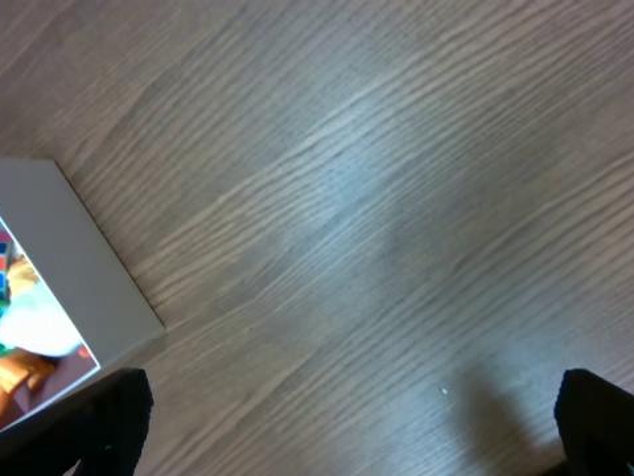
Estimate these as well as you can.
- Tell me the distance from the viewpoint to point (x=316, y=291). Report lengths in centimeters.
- 38.5 centimeters
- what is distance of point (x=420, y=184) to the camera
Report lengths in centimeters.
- 35.6 centimeters
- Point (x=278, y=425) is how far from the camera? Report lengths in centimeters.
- 40.8 centimeters
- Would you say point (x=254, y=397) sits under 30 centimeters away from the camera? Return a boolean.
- false
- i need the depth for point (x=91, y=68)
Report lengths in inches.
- 15.7 inches
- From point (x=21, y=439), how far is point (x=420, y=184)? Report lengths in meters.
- 0.326 meters
